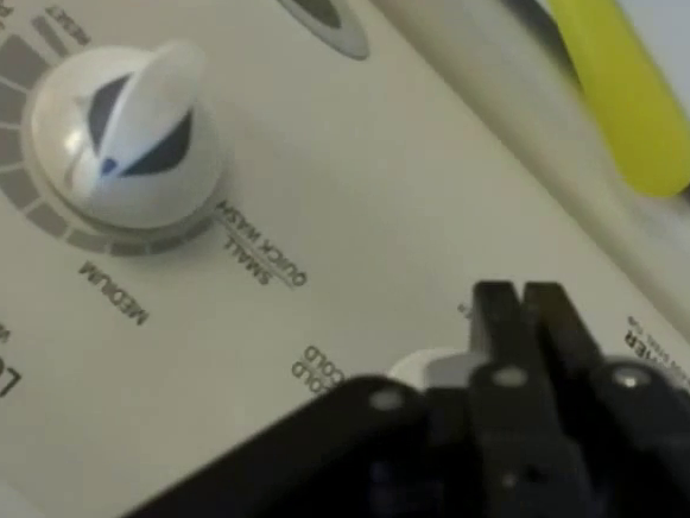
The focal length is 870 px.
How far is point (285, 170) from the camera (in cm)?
20.0
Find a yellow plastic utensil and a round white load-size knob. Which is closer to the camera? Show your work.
Yellow plastic utensil: at (626, 92), depth ~ 24.8 cm
Round white load-size knob: at (125, 133), depth ~ 15.8 cm
Comparison: 15.8 < 24.8
Closer to the camera: round white load-size knob
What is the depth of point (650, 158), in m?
0.26
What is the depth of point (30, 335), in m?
0.17
